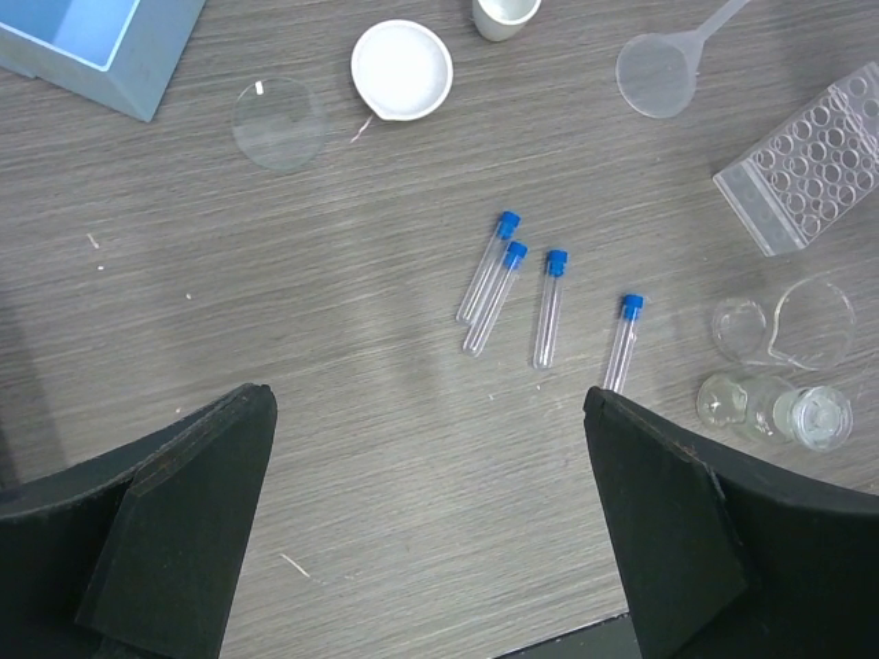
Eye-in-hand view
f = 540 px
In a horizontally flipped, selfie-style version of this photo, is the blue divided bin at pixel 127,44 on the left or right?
right

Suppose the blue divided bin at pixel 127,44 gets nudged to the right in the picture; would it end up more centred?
yes

